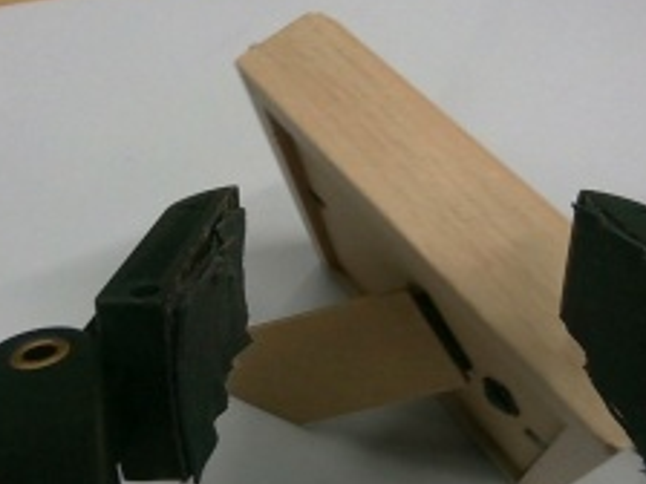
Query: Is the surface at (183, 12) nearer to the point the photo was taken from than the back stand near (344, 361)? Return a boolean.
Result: False
